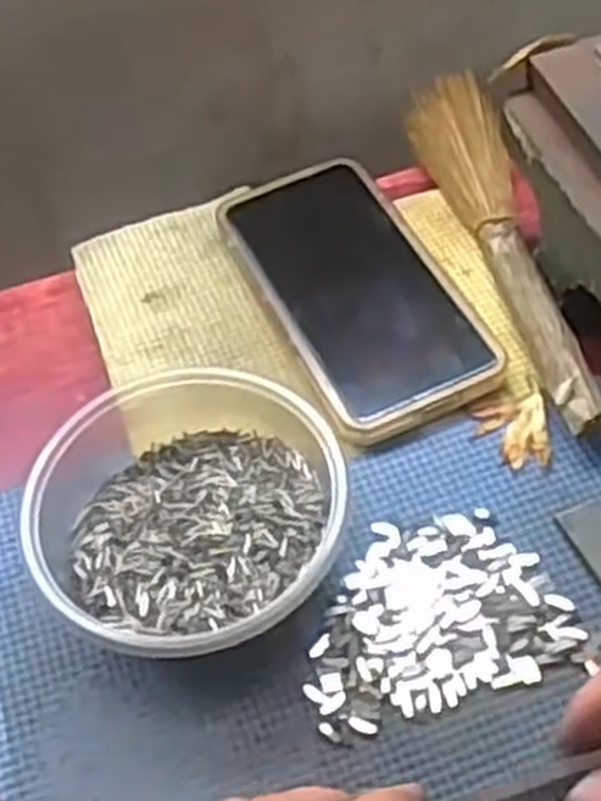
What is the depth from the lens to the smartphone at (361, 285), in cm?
46.4
